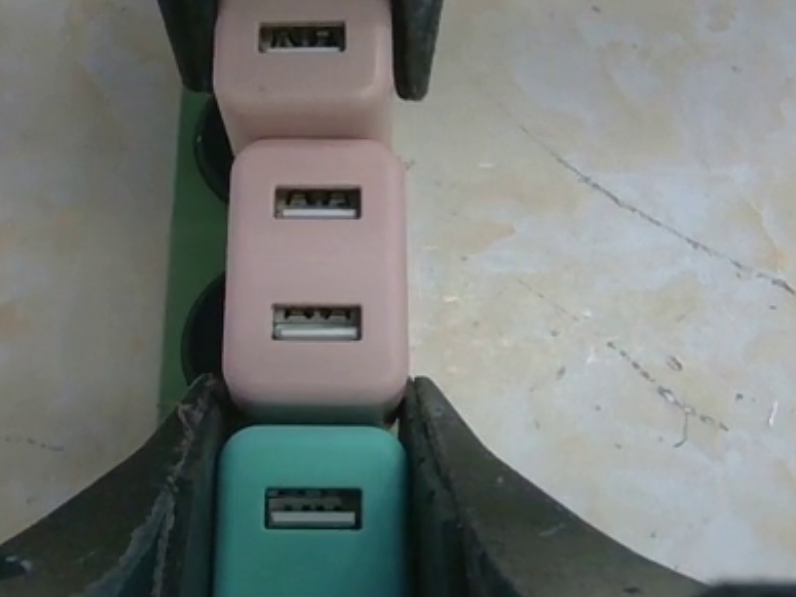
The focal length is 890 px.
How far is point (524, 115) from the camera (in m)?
0.226
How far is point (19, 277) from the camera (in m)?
0.204
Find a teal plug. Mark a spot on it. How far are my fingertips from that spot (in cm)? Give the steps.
Where the fingertips would meet: pixel (316, 402), depth ~ 14.9 cm
Teal plug: pixel (310, 593), depth ~ 10.9 cm
Forward = object depth - fingertip depth = 10.9 - 14.9 = -4.0 cm
Right of the fingertips ~ -0.1 cm
Down from the fingertips ~ 1.8 cm
Straight-line distance = sqrt(forward**2 + right**2 + down**2) = sqrt((-4.0)**2 + (-0.1)**2 + 1.8**2) = 4.4 cm
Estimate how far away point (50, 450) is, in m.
0.191
